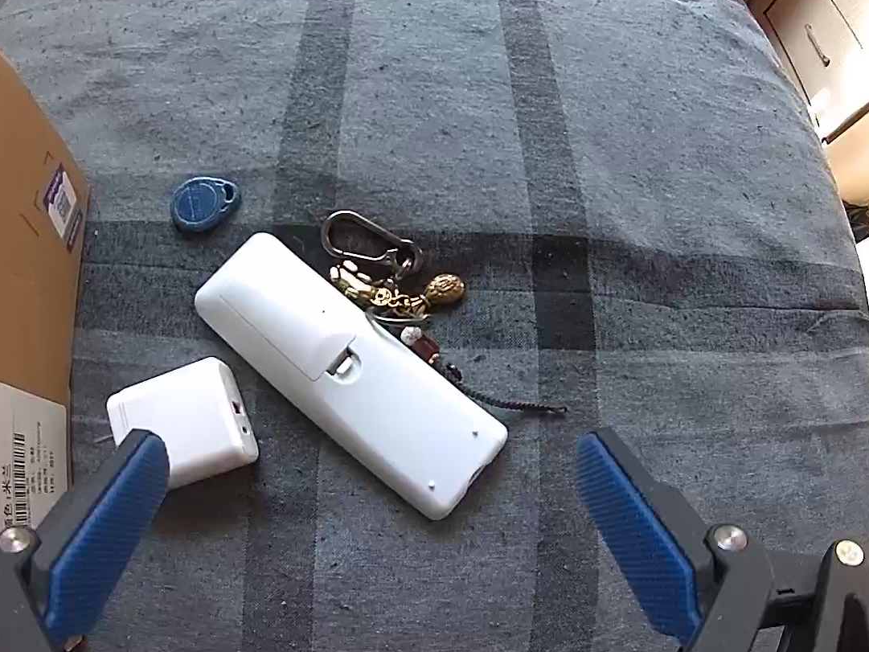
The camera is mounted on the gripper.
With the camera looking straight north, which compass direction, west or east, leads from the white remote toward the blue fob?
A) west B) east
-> A
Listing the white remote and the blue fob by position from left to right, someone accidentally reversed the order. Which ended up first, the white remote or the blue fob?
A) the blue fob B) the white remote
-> B
